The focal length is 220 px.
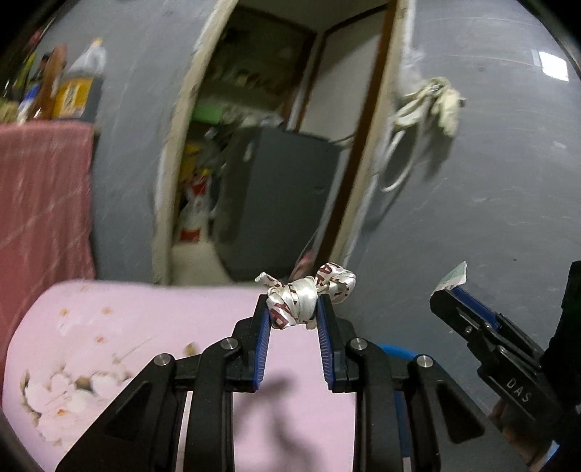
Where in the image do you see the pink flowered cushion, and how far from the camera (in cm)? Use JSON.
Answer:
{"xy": [126, 334], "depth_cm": 19.6}

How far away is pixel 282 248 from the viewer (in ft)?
4.107

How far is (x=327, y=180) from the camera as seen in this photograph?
1200mm

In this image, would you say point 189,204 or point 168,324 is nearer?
point 168,324

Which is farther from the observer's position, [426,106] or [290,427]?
[426,106]

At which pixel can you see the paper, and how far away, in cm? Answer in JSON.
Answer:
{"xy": [452, 278], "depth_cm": 13.0}

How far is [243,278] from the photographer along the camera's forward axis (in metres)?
1.231

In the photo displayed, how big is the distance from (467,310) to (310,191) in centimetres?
111.7

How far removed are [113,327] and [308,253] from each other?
3.748 feet

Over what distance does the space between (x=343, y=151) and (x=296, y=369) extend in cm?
118.6

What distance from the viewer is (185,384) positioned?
0.062 meters

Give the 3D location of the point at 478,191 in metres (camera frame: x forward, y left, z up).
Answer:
(0.524, -0.613, 0.175)

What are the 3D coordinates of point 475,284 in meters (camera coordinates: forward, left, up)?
(0.526, -0.593, -0.127)

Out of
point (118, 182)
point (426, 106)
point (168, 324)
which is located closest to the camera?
point (168, 324)

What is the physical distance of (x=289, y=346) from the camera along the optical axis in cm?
26.8

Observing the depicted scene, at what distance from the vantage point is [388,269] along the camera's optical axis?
2.827 ft

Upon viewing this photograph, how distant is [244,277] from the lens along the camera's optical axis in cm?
123.6

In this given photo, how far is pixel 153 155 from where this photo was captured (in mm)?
474

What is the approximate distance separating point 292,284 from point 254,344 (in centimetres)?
5.3
